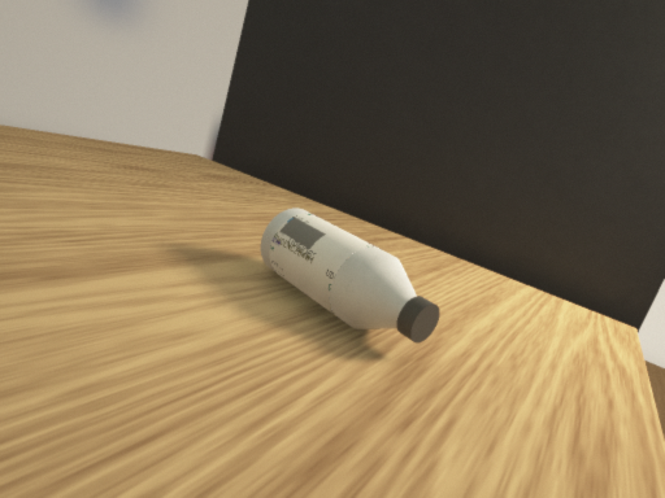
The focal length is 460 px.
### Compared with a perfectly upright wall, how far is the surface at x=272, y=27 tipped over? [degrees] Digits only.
0

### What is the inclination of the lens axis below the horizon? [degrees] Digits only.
13

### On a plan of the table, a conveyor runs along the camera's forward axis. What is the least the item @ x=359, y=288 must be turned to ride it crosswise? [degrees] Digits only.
49

